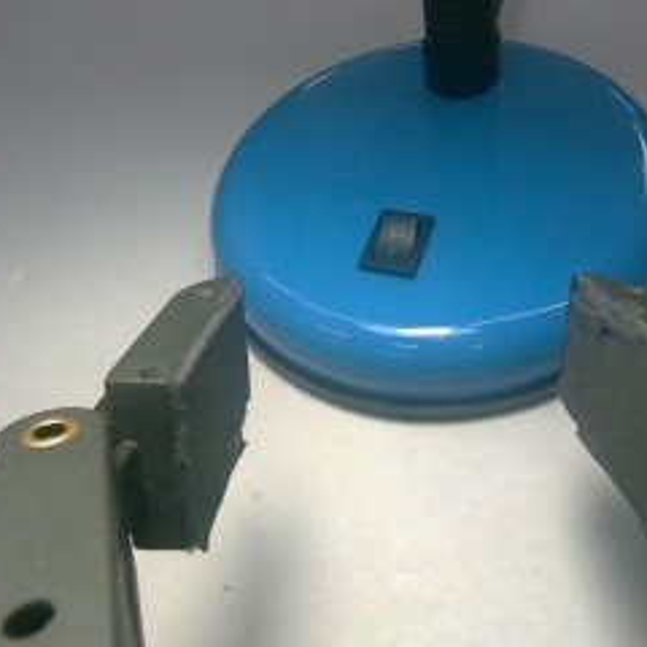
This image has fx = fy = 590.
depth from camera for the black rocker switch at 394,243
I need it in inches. Roughly 6.0 inches from the viewpoint.
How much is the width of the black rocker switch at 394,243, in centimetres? 1.4 centimetres
